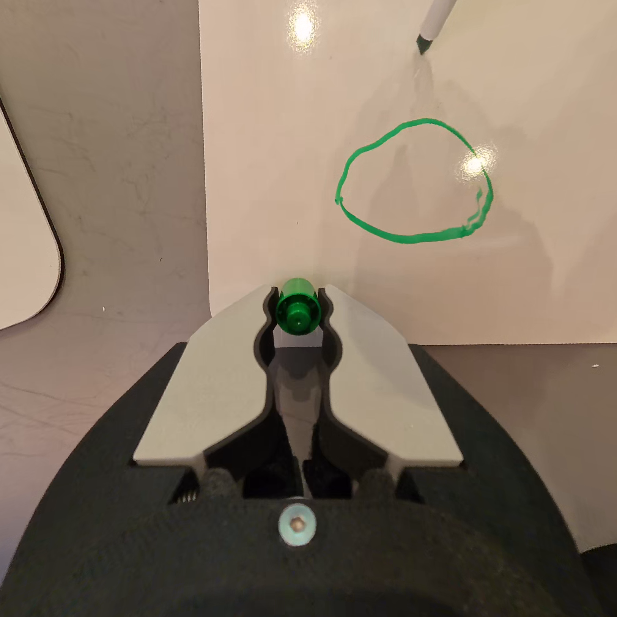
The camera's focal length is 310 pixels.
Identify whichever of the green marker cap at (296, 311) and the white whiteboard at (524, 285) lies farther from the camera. the white whiteboard
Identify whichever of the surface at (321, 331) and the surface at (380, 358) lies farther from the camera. the surface at (321, 331)
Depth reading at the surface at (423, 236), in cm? roughly 14.8 centimetres
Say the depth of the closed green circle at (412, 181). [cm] roughly 14.7 centimetres
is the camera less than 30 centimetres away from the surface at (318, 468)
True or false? true
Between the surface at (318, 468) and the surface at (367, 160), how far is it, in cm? roughly 15.1 centimetres
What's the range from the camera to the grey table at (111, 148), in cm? roughly 14.2 centimetres
